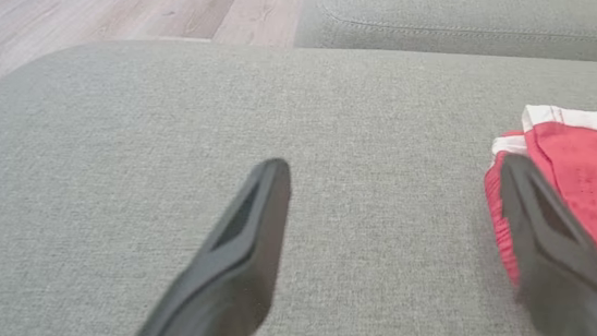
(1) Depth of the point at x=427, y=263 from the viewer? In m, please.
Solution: 0.263 m
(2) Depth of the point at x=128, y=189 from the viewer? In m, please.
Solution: 0.323 m
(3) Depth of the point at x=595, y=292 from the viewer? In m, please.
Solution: 0.068 m
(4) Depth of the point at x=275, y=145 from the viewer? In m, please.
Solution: 0.346 m
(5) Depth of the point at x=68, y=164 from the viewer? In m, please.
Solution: 0.348 m
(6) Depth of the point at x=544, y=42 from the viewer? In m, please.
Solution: 0.603 m
